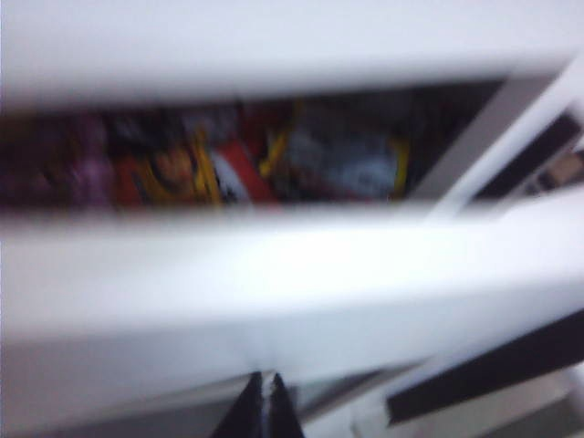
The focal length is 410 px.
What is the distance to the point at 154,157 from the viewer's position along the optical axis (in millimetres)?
461

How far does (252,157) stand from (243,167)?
0.030 metres

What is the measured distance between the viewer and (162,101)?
57.4 cm

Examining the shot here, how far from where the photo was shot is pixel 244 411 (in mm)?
81

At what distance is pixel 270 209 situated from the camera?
46.4 cm

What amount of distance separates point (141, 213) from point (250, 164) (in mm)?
135

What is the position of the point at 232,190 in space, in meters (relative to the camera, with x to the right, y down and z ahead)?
(-0.075, -0.033, 0.461)

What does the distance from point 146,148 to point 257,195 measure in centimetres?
15.3

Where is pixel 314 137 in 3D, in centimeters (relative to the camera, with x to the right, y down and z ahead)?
(1.8, -10.3, 51.3)

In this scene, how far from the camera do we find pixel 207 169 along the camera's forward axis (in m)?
0.454

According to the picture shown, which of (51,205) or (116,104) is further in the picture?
(116,104)

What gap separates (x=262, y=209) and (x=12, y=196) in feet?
0.801

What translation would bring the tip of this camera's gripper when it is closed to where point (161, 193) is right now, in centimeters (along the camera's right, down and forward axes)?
(-13.6, -6.5, 34.0)

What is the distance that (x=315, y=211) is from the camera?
1.602 ft

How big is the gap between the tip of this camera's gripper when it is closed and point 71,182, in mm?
352

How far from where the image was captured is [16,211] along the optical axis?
0.392 metres

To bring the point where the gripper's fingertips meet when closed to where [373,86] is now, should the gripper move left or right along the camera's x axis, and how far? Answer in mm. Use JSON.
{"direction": "right", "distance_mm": 124}

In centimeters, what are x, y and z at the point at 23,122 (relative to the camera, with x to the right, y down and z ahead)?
(-32.0, -11.3, 48.1)

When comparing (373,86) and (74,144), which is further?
(373,86)

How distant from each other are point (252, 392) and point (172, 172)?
0.390m

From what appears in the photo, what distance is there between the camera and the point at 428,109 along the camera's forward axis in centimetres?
63.3

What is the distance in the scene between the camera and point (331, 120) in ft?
1.765

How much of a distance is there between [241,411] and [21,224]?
1.274 ft
